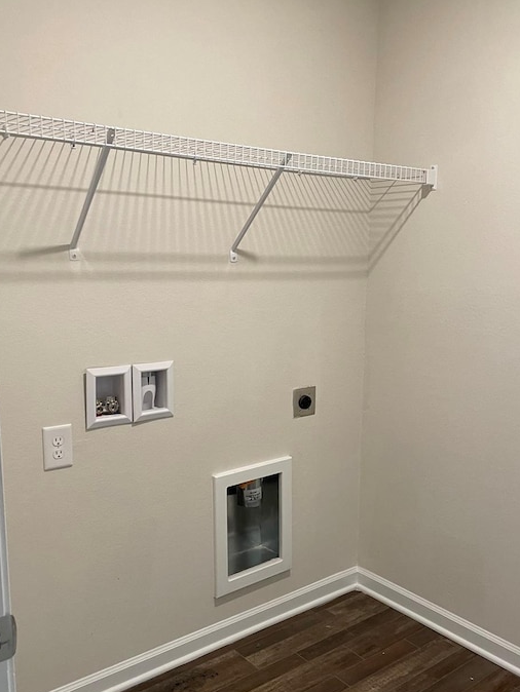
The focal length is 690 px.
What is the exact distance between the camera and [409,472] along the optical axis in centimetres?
276

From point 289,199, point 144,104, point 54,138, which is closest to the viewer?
point 54,138

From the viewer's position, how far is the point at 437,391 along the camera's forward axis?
8.59 feet

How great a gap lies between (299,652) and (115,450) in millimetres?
1053

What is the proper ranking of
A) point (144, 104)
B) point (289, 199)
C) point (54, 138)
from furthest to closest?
point (289, 199)
point (144, 104)
point (54, 138)

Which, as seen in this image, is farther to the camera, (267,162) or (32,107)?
(267,162)

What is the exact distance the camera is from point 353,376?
2.88 m

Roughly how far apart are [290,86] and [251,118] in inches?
8.7

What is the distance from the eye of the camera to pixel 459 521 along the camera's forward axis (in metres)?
2.57

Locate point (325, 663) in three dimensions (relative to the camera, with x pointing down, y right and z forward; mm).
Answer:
(1154, 236, 2444)

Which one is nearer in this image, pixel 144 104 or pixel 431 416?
pixel 144 104

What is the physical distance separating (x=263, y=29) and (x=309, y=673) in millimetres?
2248

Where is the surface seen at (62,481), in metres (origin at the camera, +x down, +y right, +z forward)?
(0.42, -0.61, 2.12)

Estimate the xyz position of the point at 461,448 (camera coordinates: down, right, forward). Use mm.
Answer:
(382, 755, 2540)

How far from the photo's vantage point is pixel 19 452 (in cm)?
203

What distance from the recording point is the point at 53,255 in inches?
80.2

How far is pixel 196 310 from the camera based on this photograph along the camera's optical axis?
2359mm

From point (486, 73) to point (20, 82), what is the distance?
150 cm

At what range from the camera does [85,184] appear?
2.08m

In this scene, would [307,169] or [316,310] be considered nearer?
[307,169]

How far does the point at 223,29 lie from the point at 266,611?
6.99ft

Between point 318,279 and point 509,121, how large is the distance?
0.87m

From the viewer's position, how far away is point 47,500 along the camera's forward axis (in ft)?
6.90
